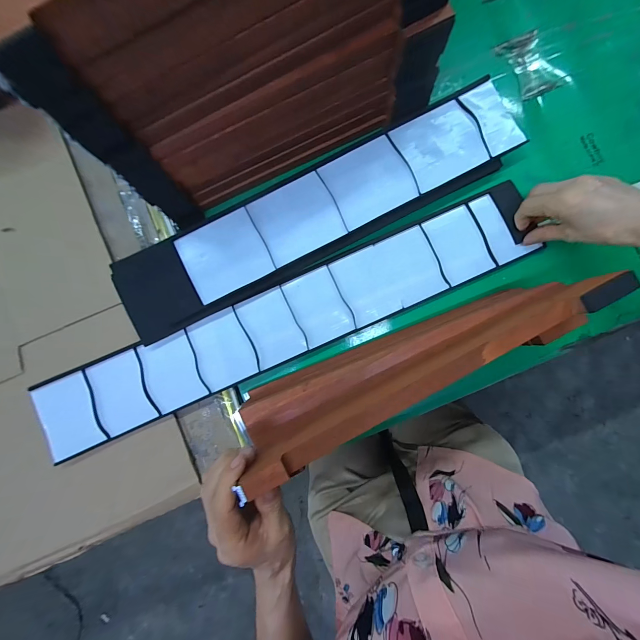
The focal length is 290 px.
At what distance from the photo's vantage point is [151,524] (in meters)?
0.944

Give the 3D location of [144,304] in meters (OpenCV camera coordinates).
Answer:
(-0.208, -0.018, 0.340)

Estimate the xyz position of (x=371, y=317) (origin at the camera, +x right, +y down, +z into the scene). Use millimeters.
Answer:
(64, -3, 356)

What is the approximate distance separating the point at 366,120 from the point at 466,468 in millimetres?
499

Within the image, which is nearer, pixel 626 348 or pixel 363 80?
pixel 363 80

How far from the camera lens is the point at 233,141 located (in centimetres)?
31.9

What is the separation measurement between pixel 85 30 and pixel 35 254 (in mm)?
423

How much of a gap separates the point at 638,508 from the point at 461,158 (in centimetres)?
138.2

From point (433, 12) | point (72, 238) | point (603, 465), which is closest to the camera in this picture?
point (433, 12)

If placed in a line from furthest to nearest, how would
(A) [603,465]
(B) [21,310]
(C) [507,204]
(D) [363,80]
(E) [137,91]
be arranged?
1. (A) [603,465]
2. (B) [21,310]
3. (C) [507,204]
4. (D) [363,80]
5. (E) [137,91]

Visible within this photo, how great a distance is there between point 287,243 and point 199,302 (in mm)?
127

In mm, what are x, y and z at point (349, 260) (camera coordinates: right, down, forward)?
(37, -75, 361)

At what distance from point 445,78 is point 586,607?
1.719ft

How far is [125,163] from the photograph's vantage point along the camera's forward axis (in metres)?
0.260

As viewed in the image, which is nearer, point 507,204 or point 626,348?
point 507,204

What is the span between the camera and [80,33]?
18.1 cm

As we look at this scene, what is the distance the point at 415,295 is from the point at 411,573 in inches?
10.44

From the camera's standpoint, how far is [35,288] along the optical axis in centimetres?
44.6

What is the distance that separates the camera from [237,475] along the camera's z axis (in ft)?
0.672

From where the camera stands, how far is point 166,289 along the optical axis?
1.117ft

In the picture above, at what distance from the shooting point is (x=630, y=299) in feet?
1.187

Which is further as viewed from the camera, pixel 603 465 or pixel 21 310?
pixel 603 465

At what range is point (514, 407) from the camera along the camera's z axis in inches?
39.66
